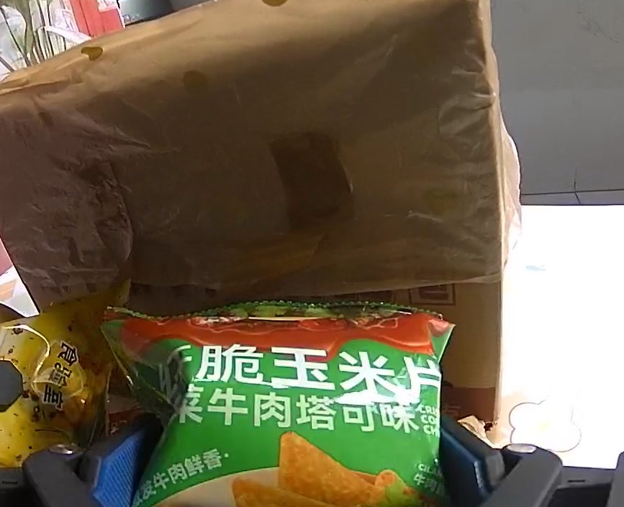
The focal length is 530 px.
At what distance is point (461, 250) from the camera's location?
0.209 metres

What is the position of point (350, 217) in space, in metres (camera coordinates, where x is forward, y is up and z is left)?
(0.214, 0.014, -0.015)

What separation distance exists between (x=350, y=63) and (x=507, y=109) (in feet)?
4.532

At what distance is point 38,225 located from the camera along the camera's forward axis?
282mm

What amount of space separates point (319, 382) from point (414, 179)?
0.344 ft

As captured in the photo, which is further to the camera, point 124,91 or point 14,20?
point 14,20

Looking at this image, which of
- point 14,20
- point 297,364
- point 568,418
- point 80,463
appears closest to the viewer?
point 80,463

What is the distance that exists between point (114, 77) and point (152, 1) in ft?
4.451

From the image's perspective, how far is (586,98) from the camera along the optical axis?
4.352ft

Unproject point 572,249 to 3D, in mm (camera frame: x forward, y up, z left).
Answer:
(390, 6, -206)

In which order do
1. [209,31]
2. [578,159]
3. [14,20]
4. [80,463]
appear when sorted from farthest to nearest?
[578,159] → [14,20] → [209,31] → [80,463]

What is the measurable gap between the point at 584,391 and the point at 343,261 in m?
0.163

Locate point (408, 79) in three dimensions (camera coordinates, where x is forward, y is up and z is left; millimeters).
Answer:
(177, 60, -33)

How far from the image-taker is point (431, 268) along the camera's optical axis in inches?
8.53

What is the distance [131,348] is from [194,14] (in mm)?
120

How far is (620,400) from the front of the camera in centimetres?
25.3

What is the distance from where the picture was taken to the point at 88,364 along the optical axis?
0.718 feet

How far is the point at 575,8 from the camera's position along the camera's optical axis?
3.953 feet

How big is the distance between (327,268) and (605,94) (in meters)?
1.428

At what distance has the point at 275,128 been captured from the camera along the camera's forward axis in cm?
20.1

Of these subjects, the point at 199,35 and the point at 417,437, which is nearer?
the point at 417,437

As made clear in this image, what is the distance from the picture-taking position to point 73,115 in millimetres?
222
